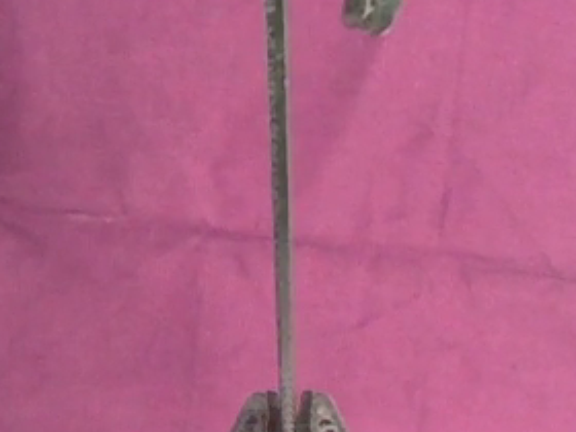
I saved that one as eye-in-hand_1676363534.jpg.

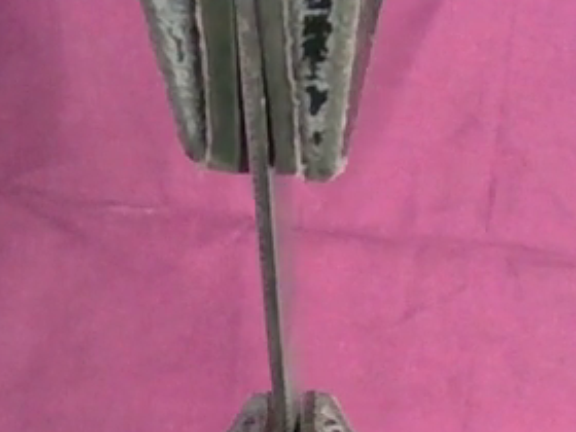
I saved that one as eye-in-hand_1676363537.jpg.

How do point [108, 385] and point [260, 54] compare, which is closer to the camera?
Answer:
point [260, 54]
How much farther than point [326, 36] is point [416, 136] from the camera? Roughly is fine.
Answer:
around 251 mm
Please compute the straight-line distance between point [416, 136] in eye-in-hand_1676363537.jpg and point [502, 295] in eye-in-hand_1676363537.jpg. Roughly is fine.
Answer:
around 67 mm
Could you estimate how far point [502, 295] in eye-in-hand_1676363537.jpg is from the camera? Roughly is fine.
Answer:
around 329 mm
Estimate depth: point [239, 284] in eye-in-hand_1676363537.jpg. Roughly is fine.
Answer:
around 311 mm
